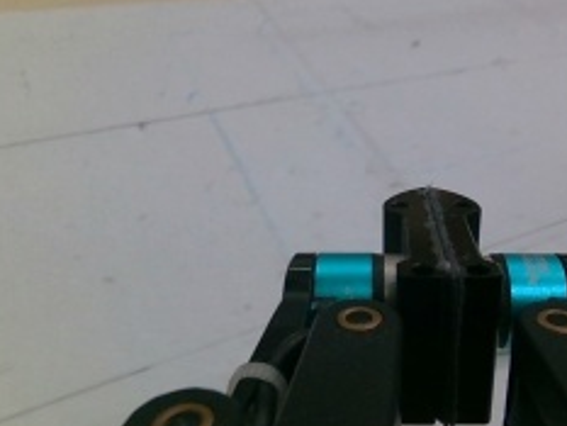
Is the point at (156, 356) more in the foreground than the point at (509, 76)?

Yep

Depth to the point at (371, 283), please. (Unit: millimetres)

From the lens, the point at (371, 283) is about 80 millimeters away.

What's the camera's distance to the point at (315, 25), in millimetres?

Measured from the camera, the point at (315, 25) is 343 millimeters away.

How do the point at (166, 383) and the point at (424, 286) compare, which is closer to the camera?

In this photo, of the point at (166, 383) and the point at (424, 286), the one closer to the camera is the point at (424, 286).

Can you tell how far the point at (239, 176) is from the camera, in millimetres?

As far as I can tell, the point at (239, 176) is 233 millimeters from the camera.

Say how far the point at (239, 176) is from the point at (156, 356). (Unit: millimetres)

As the crow flies, the point at (239, 176) to the point at (156, 356) is 88 millimeters.

